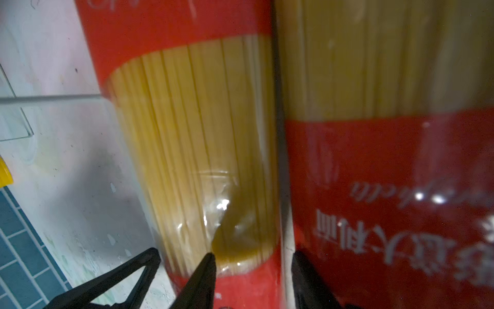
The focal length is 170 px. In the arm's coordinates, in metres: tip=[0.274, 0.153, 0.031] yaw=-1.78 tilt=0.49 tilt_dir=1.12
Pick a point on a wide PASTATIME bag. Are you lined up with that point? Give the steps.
Wide PASTATIME bag: pixel (182, 60)
Spot straight below the gripper: (249, 257)
Offset right in the image ≈ -0.024 m
Offset up in the image ≈ 0.090 m
Image right, in the arm's axes = (cos(yaw), sin(yaw)) = (cos(-1.78), sin(-1.78)) = (-0.208, -0.978)
Image up, in the arm's axes = (-sin(yaw), cos(yaw)) = (0.978, -0.208)
Move = offset right × image right + offset up × image up = -0.024 × (-0.208, -0.978) + 0.090 × (0.978, -0.208) = (0.093, 0.005) m
New position = tip + move = (0.274, 0.153) + (0.093, 0.005) = (0.367, 0.158) m
Length of the move = √(0.093² + 0.005²) = 0.093 m
Lined up (within 0.02 m)? 0.093 ≥ 0.02, so no
